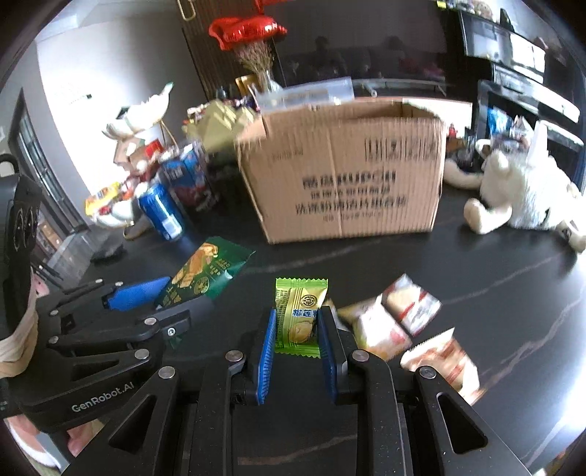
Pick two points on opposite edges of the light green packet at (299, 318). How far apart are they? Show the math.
True size ≈ 4.4 cm
Edges: (299, 355), (301, 279)
Size in the image = sqrt((301 - 299)^2 + (355 - 279)^2) = 76 px
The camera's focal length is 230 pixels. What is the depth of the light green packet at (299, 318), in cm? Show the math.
Distance from the camera = focal length * true size / size in the image = 230 * 4.4 / 76 = 13.3 cm
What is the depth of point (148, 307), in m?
0.146
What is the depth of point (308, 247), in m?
0.307
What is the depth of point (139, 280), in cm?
34.4
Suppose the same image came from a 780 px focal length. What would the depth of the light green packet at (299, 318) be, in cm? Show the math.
Distance from the camera = focal length * true size / size in the image = 780 * 4.4 / 76 = 45.2 cm
